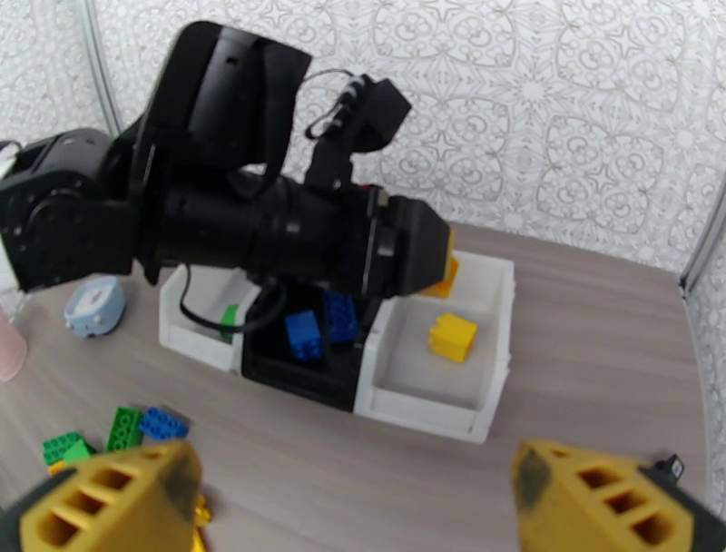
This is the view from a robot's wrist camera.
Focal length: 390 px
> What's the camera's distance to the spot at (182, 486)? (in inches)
3.1 in
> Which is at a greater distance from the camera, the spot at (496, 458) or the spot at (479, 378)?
the spot at (479, 378)
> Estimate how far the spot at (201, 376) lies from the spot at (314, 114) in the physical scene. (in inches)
16.1 in
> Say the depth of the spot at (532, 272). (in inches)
18.6 in
